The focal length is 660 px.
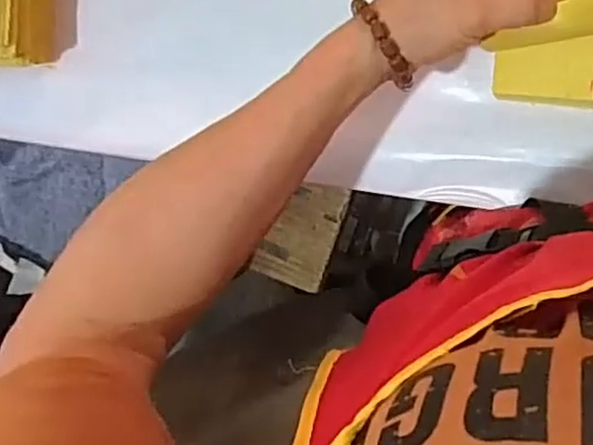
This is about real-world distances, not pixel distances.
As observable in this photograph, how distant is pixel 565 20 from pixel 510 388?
9.37 inches

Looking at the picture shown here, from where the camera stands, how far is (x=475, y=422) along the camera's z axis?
0.160 meters

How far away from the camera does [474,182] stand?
1.432 feet

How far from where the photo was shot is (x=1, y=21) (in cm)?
47.1

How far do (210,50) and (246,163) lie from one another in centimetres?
22.4

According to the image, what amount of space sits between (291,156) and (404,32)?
8.3 centimetres

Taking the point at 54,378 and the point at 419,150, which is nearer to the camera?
the point at 54,378

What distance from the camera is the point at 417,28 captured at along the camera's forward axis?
0.312 m

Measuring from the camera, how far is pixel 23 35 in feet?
1.599

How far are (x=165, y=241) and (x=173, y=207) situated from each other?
0.015 meters

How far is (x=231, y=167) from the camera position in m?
0.320

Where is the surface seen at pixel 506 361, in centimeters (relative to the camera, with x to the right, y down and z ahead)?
(5.6, 3.7, 17.2)

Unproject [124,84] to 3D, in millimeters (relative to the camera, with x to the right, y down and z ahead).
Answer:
(-126, -107, 527)

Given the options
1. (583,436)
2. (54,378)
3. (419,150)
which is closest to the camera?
(583,436)

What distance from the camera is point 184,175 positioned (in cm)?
32.0

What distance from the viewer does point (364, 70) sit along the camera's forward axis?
0.322 m

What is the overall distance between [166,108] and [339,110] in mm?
229

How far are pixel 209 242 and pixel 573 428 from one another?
7.90 inches

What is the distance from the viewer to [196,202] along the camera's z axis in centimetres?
31.5

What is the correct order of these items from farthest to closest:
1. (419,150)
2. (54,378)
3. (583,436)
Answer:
(419,150)
(54,378)
(583,436)

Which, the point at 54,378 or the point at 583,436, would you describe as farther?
the point at 54,378

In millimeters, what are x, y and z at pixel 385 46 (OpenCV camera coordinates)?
(44, -88, 316)
